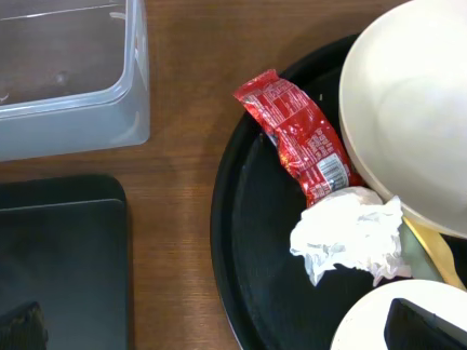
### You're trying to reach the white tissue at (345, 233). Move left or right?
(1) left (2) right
(2) right

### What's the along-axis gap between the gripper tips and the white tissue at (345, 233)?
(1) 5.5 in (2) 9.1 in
(1) 5.5 in

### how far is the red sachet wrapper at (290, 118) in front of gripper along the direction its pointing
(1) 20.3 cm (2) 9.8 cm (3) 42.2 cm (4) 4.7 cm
(1) 20.3 cm

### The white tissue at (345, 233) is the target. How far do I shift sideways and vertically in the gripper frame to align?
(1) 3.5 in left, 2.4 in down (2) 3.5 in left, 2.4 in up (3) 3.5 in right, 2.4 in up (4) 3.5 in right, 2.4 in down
(4) 3.5 in right, 2.4 in down

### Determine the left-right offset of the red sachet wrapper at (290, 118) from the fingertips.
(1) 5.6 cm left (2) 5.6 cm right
(2) 5.6 cm right

